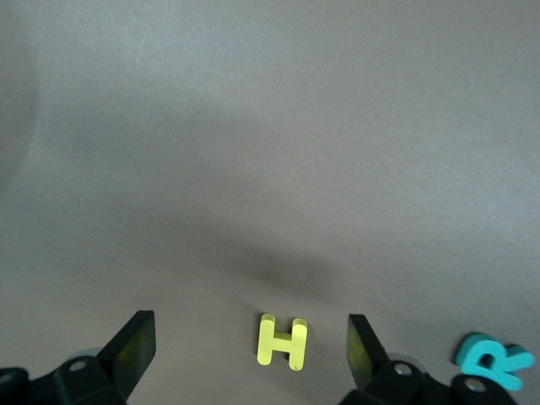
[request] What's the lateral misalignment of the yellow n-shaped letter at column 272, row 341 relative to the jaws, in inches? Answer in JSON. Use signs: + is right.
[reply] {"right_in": 0.4}
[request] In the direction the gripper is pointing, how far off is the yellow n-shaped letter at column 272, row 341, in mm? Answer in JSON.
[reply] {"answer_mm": 34}
